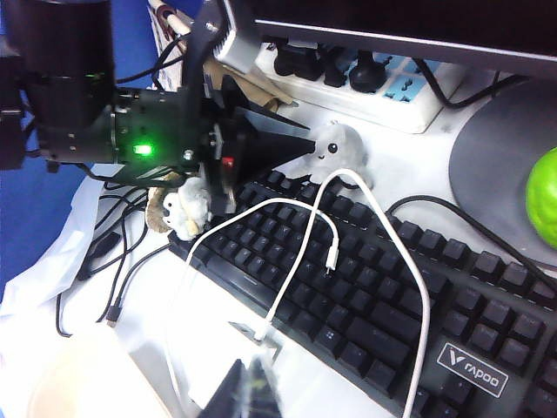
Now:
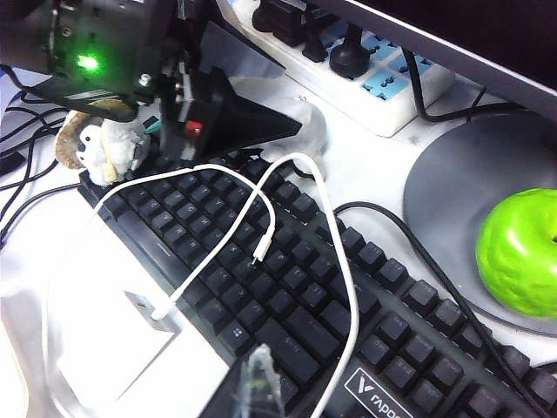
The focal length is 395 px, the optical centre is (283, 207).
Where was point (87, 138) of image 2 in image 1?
[169, 204]
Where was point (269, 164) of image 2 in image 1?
[319, 185]
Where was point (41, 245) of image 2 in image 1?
[150, 302]
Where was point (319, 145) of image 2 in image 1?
[360, 158]
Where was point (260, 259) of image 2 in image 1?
[333, 268]
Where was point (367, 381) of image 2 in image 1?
[457, 353]
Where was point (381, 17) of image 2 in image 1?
[382, 39]
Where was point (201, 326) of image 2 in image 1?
[298, 337]
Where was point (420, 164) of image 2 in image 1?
[457, 148]
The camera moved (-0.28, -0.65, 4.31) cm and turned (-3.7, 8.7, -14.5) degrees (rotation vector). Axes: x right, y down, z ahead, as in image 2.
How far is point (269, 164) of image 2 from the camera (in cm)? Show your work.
Same point in image 1: (319, 185)
Lens distortion: small
Corrected for the turn = (319, 185) rotated by (3.7, -8.7, 14.5) degrees = (267, 162)
Shift in x = 267 - 269 = -2 px, too small to triangulate
Depth ≈ 34.2 cm
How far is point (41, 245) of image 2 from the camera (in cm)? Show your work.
Same point in image 1: (150, 302)
Lens distortion: small
Corrected for the turn = (150, 302) rotated by (3.7, -8.7, 14.5) degrees = (63, 235)
Shift in x = 63 - 41 = 22 px
Pixels from centre = 63 - 283 = -220 px
Depth = (focal length · move right - pixels from centre · move ahead) / shift = (395 · (-0.28) - (-220) · 4.31) / 22 = (-110.6 - (-948.2)) / 22 = 837.6 / 22 = 38.1 cm
